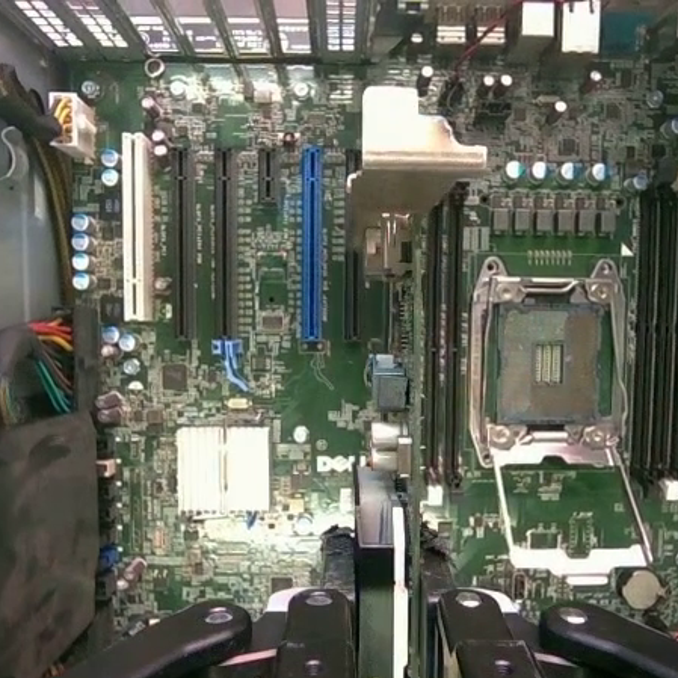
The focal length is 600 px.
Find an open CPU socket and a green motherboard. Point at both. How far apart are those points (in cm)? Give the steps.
Open CPU socket: pixel (550, 364), depth ≈ 29.1 cm
Green motherboard: pixel (246, 379), depth ≈ 29.0 cm
Offset in the image plane ≈ 14.8 cm
Depth offset = 29.1 - 29.0 = 0.1 cm
Straight-line distance = √(offset in the image plane² + depth offset²) = √(14.8² + 0.1²) = 14.8 cm
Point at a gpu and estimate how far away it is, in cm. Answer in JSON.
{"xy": [381, 529], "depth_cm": 13.7}
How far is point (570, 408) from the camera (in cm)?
29.2
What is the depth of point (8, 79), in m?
0.222
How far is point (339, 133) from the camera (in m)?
0.284
